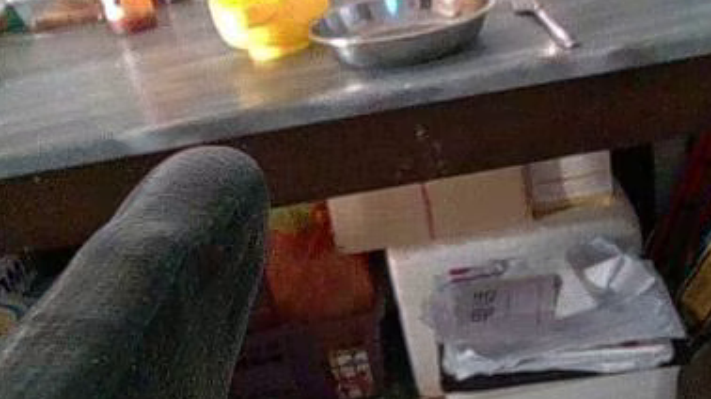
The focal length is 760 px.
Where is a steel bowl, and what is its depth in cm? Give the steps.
Location: (418, 14)
Endpoints: (313, 38), (485, 18)
Span in pixels = sqrt((485 - 313)^2 + (38 - 18)^2) = 173 px
Physical span: about 14.7 cm
Distance from the camera = focal length * physical span / span in pixels = 760 * 14.7 / 173 = 64.6 cm
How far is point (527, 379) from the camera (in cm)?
98.9
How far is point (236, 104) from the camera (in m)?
0.59
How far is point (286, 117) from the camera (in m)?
0.57
